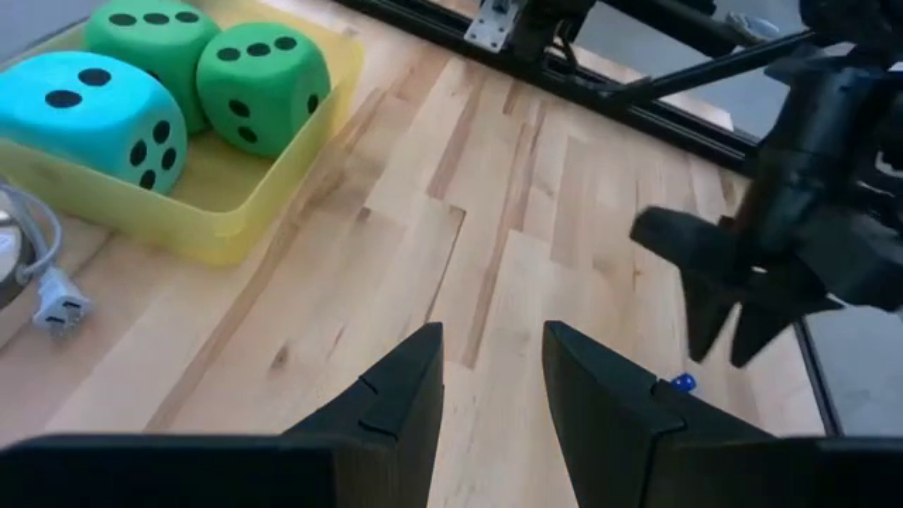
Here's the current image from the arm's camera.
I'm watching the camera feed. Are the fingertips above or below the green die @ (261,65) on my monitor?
below

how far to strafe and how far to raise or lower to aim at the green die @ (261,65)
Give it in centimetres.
left by 15.4 / up by 7.5

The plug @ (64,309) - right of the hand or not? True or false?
false

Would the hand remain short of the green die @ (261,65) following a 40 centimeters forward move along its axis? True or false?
false

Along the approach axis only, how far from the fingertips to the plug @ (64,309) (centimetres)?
13.8

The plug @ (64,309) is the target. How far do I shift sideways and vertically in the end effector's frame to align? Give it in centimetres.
left by 23.7 / down by 6.2

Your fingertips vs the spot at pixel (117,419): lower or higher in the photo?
higher

